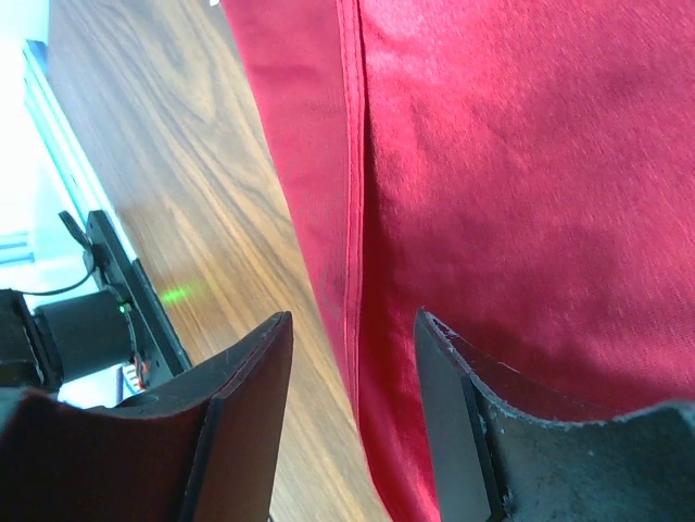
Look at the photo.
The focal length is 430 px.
depth from camera for pixel (x=153, y=263)
No need to be exact. Write numbers in words.

Three hundred twenty-seven millimetres

Which of these is closer to the viewer: the black base rail at (x=153, y=318) or the napkin at (x=521, y=163)?

The napkin

Tell me: pixel (x=325, y=337) or pixel (x=430, y=233), which is nearer the camera?

Pixel (x=430, y=233)

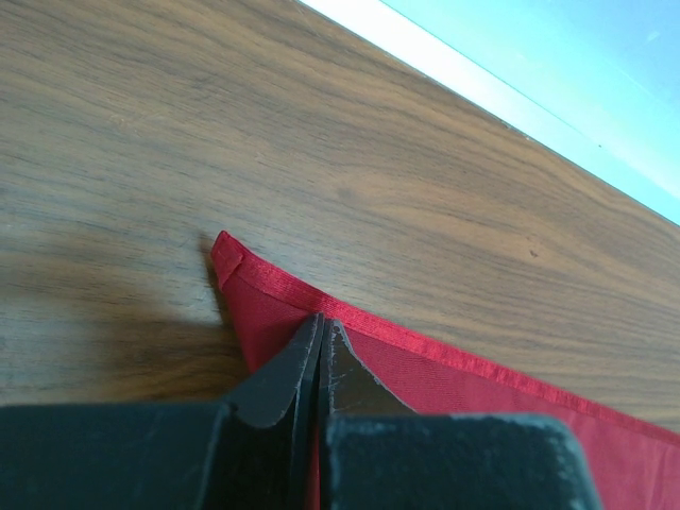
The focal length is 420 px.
depth from camera for the cloth at (x=446, y=372)
No need to be exact. Write numbers in words.

One hundred eighty millimetres

Which of these is closer to the viewer: pixel (x=627, y=260) or pixel (x=171, y=380)?

Pixel (x=171, y=380)

Tell me: pixel (x=454, y=300) or pixel (x=592, y=230), which is nearer the camera?

Pixel (x=454, y=300)

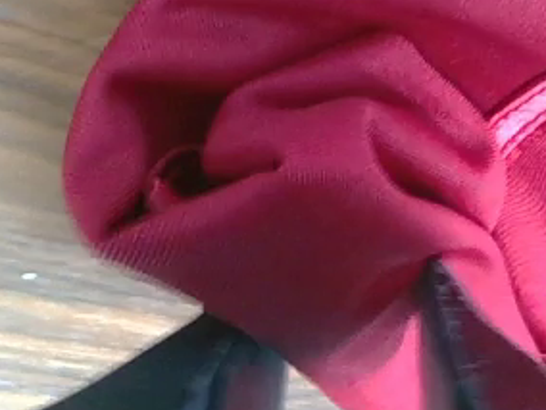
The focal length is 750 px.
depth from camera for pixel (x=191, y=239)
No need to be exact. Write numbers in words.

One hundred eight millimetres

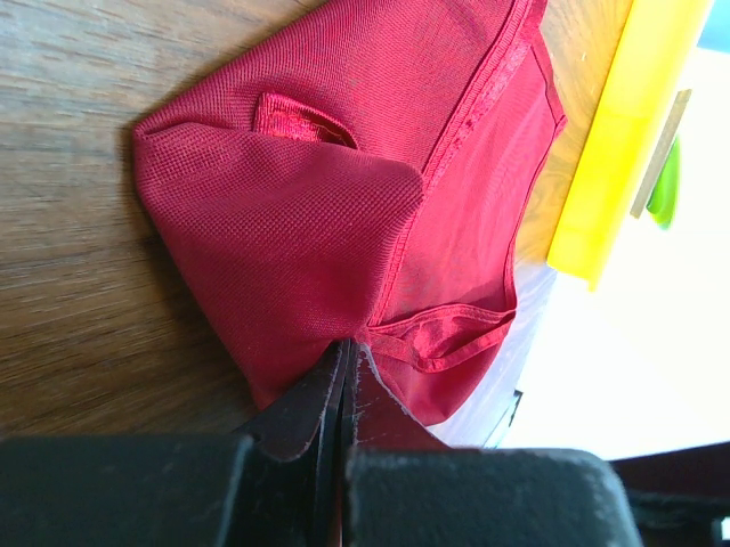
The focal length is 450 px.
depth from camera for pixel (x=695, y=402)
No need to be exact. Write numbers in words.

Six hundred sixty-six millimetres

